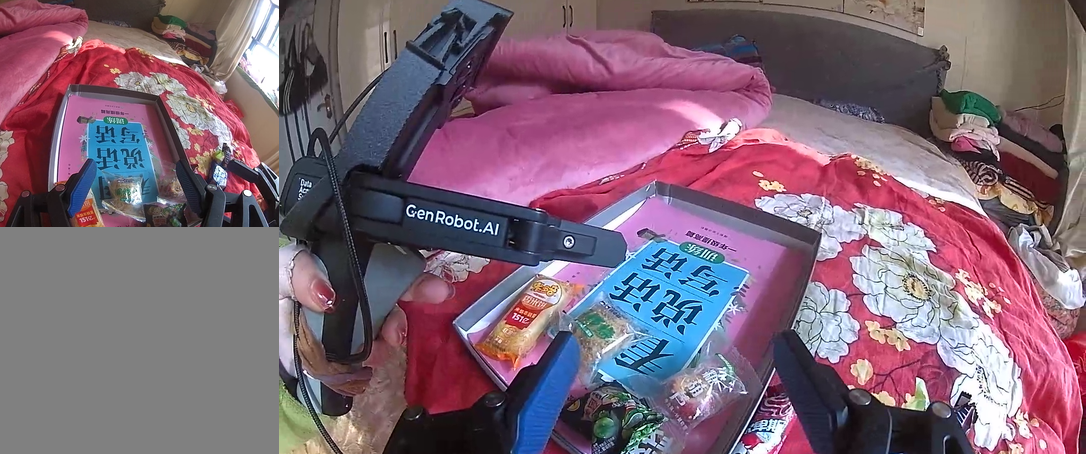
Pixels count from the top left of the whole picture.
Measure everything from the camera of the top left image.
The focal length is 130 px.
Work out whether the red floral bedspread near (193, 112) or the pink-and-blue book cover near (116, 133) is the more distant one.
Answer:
red floral bedspread
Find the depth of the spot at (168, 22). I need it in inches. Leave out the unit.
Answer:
55.9
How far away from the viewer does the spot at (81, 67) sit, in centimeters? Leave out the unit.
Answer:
36.7
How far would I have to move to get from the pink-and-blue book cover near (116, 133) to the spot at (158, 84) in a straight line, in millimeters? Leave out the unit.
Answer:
253
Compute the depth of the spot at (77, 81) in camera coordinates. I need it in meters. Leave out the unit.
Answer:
0.316
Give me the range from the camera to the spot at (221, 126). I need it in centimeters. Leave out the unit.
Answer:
38.4
